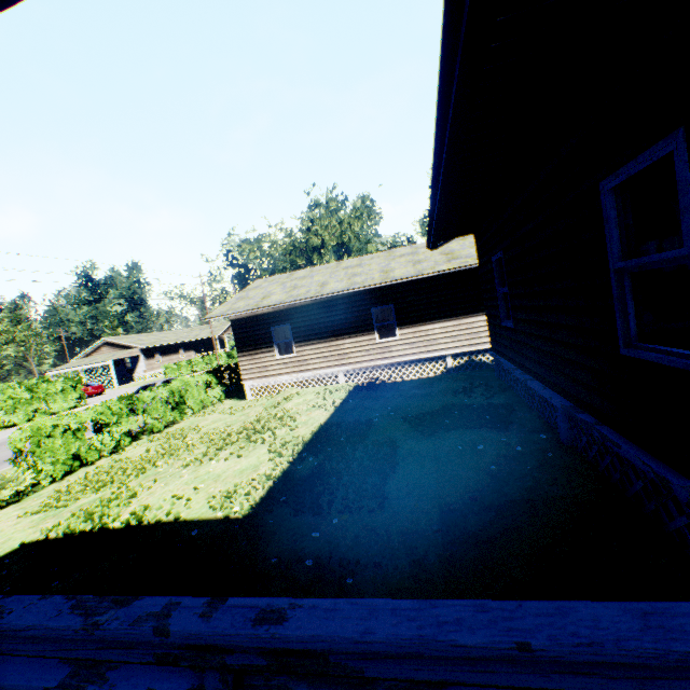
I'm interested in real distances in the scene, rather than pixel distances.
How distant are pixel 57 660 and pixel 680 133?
3.95 metres

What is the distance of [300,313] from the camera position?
1645 cm

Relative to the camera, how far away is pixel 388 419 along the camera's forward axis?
26.3 ft

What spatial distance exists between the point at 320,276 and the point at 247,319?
4.43 meters

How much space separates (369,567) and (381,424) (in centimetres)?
442

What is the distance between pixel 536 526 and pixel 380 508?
5.73ft

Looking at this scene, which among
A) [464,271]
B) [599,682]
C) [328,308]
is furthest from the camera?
[328,308]

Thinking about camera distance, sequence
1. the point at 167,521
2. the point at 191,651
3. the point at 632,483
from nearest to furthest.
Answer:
the point at 191,651 → the point at 632,483 → the point at 167,521

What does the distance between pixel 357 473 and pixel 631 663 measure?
5.07 metres

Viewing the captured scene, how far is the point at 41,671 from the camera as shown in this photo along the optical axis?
1055 mm

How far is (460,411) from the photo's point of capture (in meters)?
7.52

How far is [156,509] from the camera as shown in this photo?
561 centimetres

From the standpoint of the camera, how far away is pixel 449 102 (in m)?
2.98

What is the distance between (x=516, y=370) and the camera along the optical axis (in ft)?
23.5

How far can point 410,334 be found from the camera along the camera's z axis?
50.7ft

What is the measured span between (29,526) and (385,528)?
7.73m

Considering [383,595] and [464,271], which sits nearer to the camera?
[383,595]

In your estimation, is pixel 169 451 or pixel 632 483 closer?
pixel 632 483

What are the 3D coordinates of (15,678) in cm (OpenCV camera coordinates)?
(-100, 101, 104)

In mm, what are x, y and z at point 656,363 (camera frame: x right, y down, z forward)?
(2525, 153, 2801)

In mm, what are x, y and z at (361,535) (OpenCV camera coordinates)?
(192, 2188, 3967)

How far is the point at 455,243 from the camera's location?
1755cm

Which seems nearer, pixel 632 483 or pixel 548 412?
pixel 632 483
